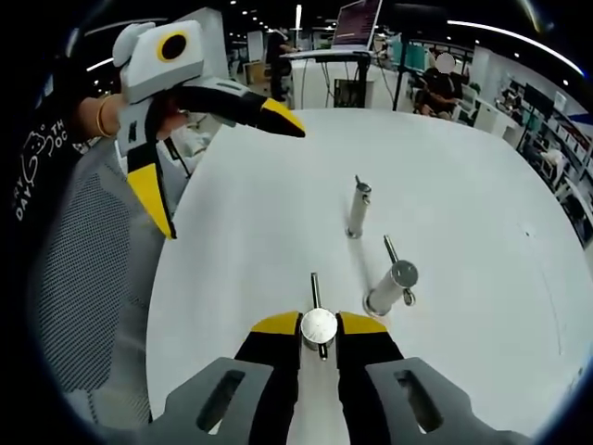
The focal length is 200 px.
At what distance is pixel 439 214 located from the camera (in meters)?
0.22

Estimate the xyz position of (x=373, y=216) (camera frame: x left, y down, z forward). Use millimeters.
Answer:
(-76, -12, 221)

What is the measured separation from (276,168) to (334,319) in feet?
0.80

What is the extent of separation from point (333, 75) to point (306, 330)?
2062mm

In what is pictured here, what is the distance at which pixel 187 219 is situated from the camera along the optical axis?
0.23 m

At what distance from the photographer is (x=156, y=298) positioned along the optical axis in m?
0.16

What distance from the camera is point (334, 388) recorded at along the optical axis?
114 mm

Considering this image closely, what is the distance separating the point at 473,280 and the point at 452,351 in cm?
8.8

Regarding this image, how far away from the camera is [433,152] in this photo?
0.33m

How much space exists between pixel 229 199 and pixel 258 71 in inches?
184.91

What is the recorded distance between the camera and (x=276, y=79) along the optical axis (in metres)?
2.83

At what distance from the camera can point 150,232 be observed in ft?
0.76

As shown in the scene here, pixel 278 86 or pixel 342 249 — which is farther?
pixel 278 86

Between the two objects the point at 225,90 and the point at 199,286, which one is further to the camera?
the point at 199,286

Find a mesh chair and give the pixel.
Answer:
(93, 278)

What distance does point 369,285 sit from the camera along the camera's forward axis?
170 mm

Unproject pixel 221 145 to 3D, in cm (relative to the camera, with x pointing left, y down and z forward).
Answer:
(18.1, -16.9, 35.5)

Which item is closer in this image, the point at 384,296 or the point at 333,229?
the point at 384,296

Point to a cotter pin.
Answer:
[316,286]
